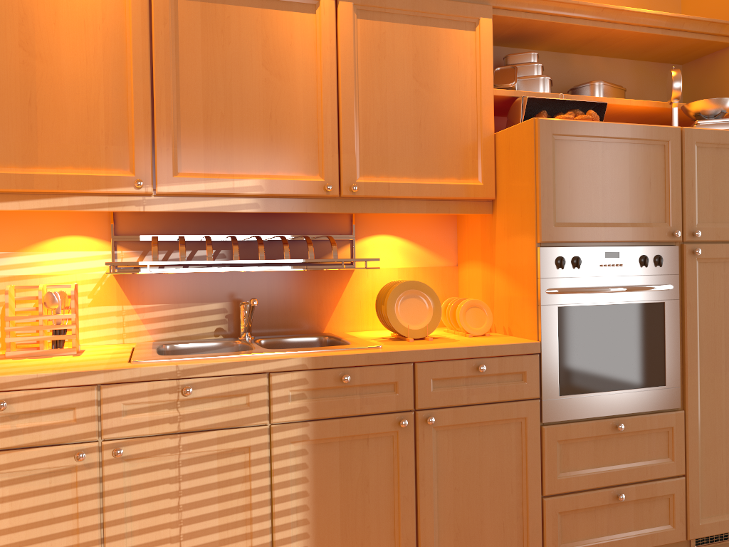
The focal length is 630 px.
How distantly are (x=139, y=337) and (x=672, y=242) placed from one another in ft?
6.37

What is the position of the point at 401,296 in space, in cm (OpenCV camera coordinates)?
(13, 8, 220)

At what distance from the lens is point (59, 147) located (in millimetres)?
1885

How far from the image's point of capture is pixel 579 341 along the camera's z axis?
214 centimetres

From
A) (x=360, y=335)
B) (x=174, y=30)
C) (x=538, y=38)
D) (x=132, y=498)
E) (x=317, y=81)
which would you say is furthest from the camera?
(x=538, y=38)

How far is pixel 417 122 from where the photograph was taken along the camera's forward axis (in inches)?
88.2

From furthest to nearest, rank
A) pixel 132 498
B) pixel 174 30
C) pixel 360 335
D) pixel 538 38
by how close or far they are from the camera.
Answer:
pixel 538 38 > pixel 360 335 > pixel 174 30 > pixel 132 498

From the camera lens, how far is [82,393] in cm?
165

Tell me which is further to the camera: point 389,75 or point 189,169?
point 389,75

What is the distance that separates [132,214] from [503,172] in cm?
134

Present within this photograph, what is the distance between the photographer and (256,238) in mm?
2152

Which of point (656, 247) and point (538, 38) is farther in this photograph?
point (538, 38)

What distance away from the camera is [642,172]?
87.3 inches

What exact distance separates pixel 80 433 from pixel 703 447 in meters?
2.10

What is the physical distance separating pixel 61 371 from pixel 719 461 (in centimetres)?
226

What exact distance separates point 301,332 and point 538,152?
1.09 m

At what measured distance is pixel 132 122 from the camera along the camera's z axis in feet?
6.37

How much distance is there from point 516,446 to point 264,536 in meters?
0.85

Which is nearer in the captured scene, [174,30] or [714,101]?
[174,30]

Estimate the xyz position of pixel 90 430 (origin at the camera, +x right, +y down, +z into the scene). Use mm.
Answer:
(-719, 412, 1658)

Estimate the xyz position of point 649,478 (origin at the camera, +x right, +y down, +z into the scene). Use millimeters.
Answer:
(1004, 721, 2223)

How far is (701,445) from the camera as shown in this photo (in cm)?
231

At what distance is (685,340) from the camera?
2.27 m
